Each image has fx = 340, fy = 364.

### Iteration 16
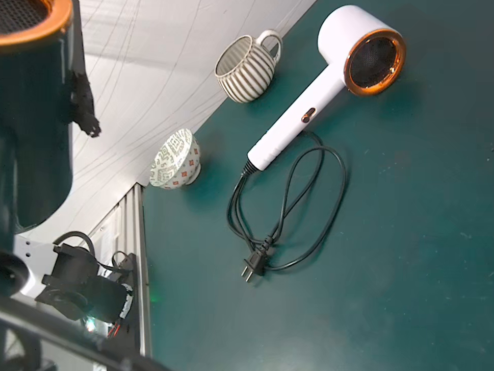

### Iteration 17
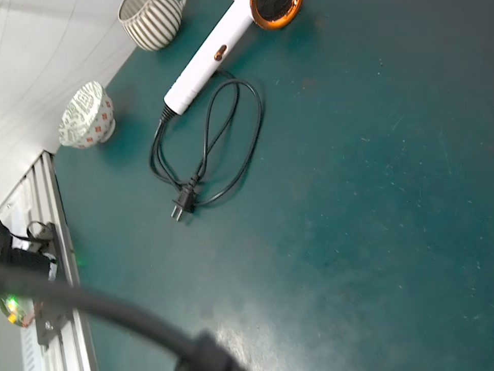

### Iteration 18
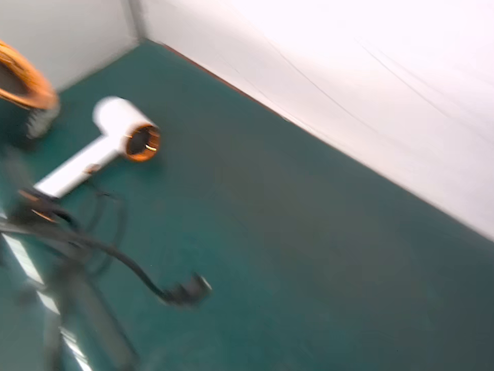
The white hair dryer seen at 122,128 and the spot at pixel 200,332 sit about 357 millimeters from each other.
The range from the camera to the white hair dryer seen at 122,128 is 609 millimeters.
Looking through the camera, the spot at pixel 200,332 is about 461 millimeters away.
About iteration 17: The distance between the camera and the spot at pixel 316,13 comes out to 468 millimeters.
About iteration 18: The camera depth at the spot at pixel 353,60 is 574 millimeters.
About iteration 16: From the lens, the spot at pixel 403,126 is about 416 millimeters away.
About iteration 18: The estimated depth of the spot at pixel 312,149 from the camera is 679 millimeters.
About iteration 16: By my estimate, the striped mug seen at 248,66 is 616 millimeters from the camera.
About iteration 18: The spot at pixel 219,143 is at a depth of 688 millimeters.
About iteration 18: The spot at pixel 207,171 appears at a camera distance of 643 millimeters.
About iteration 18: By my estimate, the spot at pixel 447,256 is 540 millimeters from the camera.
